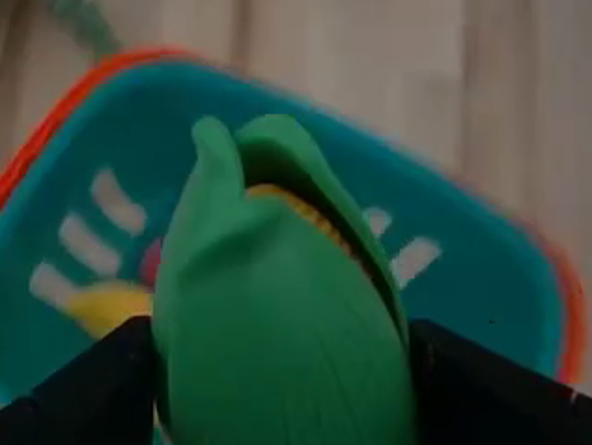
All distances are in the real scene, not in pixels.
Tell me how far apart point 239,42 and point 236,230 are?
306 mm

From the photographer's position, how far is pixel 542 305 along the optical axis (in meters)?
0.25

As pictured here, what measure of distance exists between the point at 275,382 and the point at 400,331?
0.90 inches

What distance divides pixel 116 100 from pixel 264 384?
0.643 ft

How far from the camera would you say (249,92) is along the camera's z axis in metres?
0.26

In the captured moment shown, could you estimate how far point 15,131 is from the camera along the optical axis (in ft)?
1.09

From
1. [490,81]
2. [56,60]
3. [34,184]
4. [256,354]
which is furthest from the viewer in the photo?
[490,81]

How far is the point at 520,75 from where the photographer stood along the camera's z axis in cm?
39.2

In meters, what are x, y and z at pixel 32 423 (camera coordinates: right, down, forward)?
(-0.029, 0.022, 0.063)

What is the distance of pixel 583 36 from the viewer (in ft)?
1.34

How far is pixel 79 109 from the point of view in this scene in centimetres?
23.9

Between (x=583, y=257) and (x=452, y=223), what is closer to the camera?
(x=452, y=223)

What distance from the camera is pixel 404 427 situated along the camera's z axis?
9.2 centimetres

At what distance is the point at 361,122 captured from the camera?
1.197ft

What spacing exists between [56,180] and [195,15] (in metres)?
0.18

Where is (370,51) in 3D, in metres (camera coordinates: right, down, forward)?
(0.044, -0.104, 0.381)

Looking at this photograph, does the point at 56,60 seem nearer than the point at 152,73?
No

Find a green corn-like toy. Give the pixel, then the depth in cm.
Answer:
[275, 354], 8.3 cm
